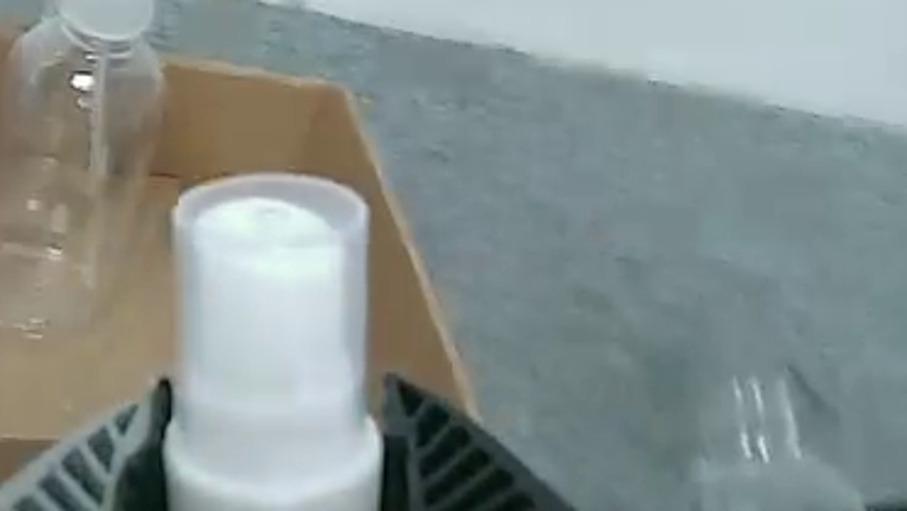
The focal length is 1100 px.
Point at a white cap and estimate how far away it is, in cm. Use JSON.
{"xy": [272, 436], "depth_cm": 11.7}
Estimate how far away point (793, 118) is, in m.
0.708
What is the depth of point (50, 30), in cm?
28.9
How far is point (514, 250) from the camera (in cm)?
48.6
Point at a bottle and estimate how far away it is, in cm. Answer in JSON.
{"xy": [81, 94], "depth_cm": 28.6}
